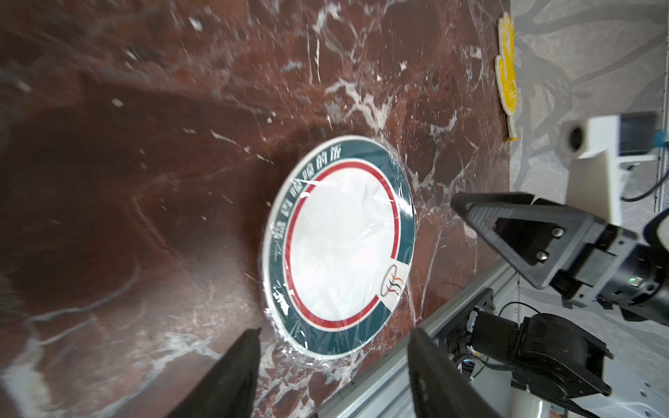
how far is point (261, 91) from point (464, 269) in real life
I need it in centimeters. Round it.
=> roughly 41 cm
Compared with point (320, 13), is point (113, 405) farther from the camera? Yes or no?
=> No.
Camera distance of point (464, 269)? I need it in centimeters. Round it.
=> It's about 40 cm away.
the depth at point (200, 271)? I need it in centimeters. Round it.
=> The depth is 15 cm.
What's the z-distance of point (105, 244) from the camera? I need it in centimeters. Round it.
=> It's roughly 12 cm from the lens.
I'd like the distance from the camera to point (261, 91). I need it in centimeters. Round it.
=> Approximately 17 cm.
